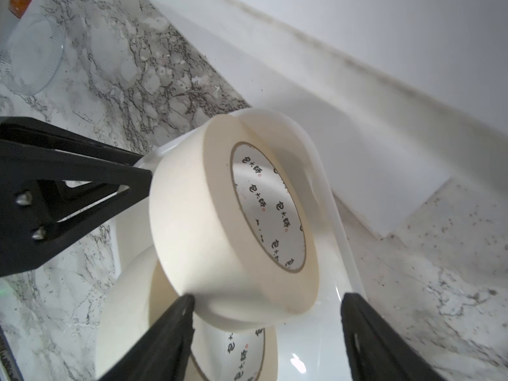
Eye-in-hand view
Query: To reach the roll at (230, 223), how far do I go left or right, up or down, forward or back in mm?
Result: Left 13 millimetres, up 39 millimetres and forward 5 millimetres
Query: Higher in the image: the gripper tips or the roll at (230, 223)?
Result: The roll at (230, 223)
